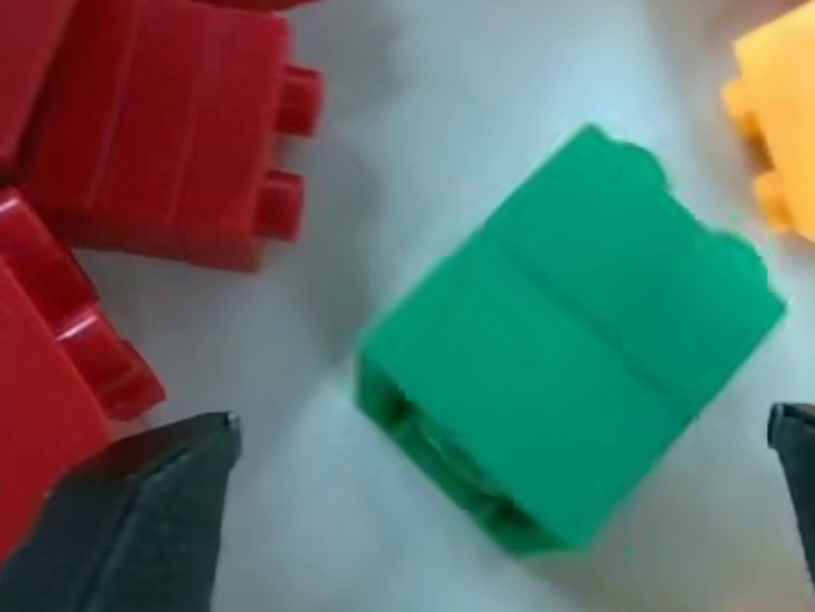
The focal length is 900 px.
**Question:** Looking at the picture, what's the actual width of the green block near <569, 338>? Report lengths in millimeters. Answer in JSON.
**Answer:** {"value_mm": 45}

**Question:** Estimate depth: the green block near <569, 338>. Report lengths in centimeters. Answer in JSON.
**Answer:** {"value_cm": 10.2}

